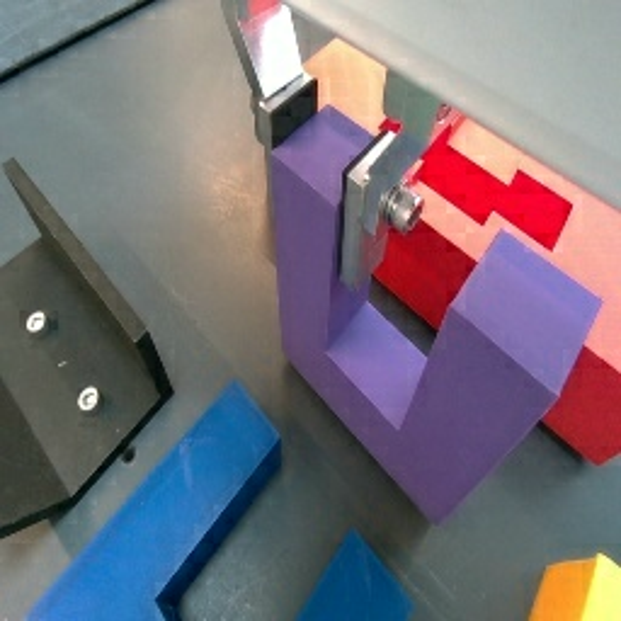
Prompt: I'd like the distance from the camera to the red board near (595,413).
Response: The depth is 6.8 inches.

Prompt: I'd like the distance from the camera to the point at (462,510).
Response: The depth is 7.2 inches.

Prompt: I'd like the distance from the camera to the point at (64,391).
Response: The depth is 7.5 inches.

Prompt: I'd like the distance from the camera to the point at (171,437).
Response: The depth is 7.5 inches.

Prompt: I'd like the distance from the camera to the point at (449,425).
Response: The depth is 5.2 inches.

Prompt: I'd like the distance from the camera to the point at (568,331).
Response: The depth is 4.0 inches.

